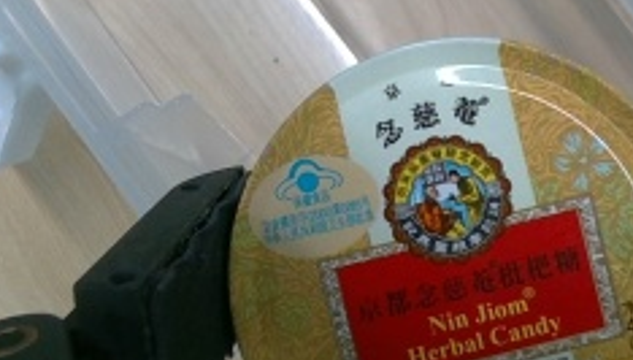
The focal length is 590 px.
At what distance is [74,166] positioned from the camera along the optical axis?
24.0 cm

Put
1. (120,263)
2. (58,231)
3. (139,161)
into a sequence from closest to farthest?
(120,263) → (139,161) → (58,231)

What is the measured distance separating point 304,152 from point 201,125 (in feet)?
0.532

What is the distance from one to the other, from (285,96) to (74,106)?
10.8 centimetres

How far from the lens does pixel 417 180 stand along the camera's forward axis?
0.258ft

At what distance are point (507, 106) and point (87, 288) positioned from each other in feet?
0.183

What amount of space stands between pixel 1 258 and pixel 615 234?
22.5 centimetres

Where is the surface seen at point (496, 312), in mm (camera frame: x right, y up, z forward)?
(25, -18, 78)

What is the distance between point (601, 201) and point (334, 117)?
0.038m

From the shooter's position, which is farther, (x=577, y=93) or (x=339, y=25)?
(x=339, y=25)

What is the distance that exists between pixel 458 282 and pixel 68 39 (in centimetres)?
21.3

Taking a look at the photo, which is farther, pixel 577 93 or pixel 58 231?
pixel 58 231

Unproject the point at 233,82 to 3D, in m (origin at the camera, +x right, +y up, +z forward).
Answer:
(-0.031, 0.038, 0.238)

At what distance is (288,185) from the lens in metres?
0.082

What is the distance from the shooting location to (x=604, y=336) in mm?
76

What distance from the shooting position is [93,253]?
0.774 ft

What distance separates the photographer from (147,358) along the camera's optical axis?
70mm

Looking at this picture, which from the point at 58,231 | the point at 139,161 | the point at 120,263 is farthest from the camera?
the point at 58,231

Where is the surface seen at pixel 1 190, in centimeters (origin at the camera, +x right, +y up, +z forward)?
(-11.6, -0.4, 24.0)

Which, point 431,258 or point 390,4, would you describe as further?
point 390,4

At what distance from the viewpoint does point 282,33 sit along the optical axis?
239 millimetres

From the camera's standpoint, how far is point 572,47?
0.233 metres

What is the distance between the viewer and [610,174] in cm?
7.6
